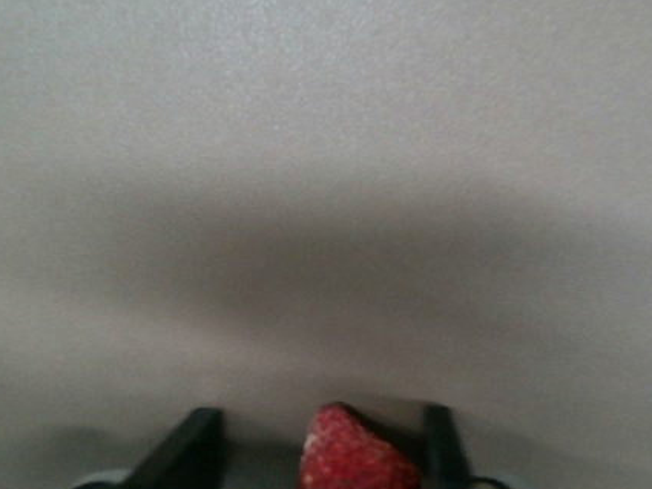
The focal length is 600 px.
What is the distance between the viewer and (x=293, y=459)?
0.153 meters

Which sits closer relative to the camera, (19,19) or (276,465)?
(19,19)

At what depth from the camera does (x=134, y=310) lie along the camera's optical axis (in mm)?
145

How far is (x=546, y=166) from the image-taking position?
137mm

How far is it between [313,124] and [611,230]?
7.6cm

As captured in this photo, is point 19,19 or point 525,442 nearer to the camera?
point 19,19

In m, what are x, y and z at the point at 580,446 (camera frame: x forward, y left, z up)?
(0.152, -0.066, -0.052)

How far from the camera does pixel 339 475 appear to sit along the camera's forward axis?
0.430 ft

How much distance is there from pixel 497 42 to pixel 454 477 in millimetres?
95

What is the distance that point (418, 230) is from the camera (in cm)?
14.1

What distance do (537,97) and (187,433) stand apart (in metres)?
0.114

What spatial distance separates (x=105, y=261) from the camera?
143 mm

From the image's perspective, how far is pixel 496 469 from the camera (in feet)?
0.503

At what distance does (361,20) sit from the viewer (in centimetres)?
13.1

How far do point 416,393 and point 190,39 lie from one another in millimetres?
100

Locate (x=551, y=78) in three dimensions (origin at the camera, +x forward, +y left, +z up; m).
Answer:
(0.133, -0.052, 0.038)

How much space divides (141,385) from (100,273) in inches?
1.16

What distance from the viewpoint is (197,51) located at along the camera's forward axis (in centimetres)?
13.2

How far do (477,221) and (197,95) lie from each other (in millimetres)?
71

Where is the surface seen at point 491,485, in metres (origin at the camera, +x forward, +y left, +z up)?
(0.115, -0.032, -0.046)
